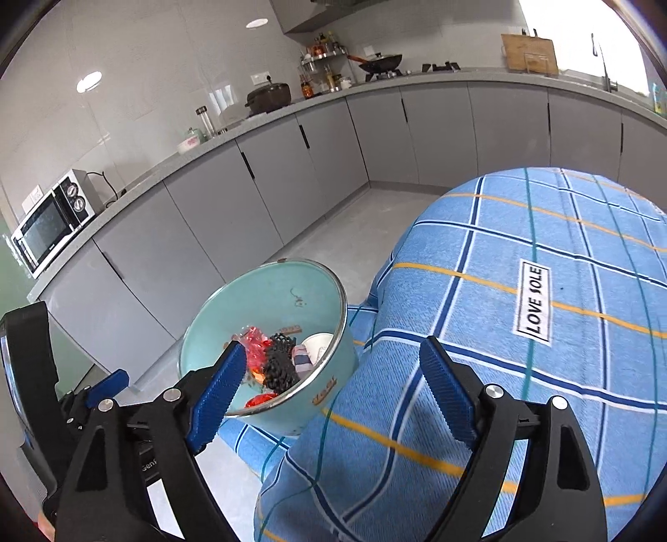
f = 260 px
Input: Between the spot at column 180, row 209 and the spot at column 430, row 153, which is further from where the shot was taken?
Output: the spot at column 430, row 153
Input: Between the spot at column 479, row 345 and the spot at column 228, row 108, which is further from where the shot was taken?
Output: the spot at column 228, row 108
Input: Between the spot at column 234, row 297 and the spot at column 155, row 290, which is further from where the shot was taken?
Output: the spot at column 155, row 290
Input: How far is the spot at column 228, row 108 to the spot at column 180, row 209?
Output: 38.7 inches
